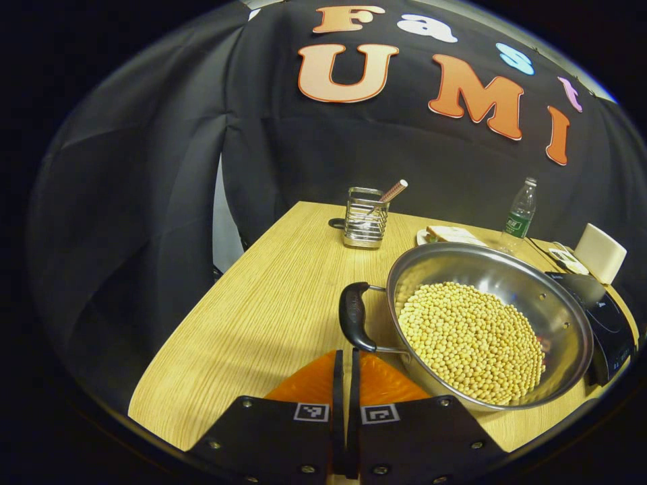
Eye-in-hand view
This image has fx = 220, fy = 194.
In the depth comparison of the round stainless-steel pot at (507, 316) and point (436, 143), the closer one is the round stainless-steel pot at (507, 316).
Looking through the camera, the woodgrain table at (251, 323) is about 8.1 in away.
Point (402, 118) has a depth from the camera of 18.8 in.
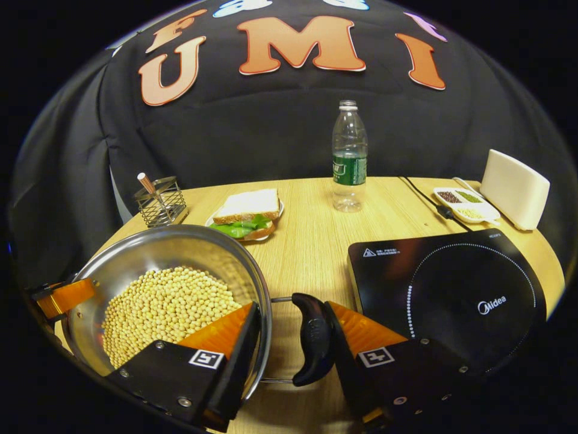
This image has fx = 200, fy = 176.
In the depth comparison of the pot at (167, 247) and the black induction cooktop at (444, 289), the closer one is the black induction cooktop.
Looking through the camera, the plate at (265, 236) is about 12.7 in away.
Point (133, 309) has a depth from the camera of 6.3 in.
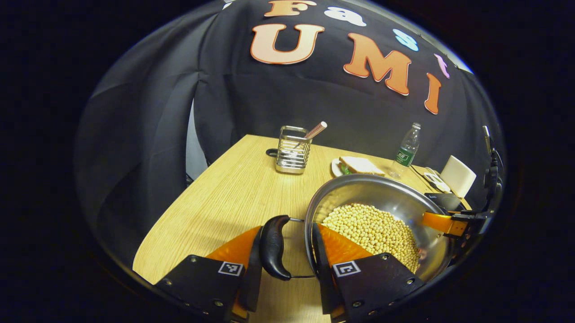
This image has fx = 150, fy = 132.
In the depth comparison of point (212, 236) and the wooden table at (233, 193), the closer one is point (212, 236).
Looking through the camera, the steel pot at (373, 193) is about 9.1 in away.
Point (272, 183) has a depth from the camera of 11.3 in.
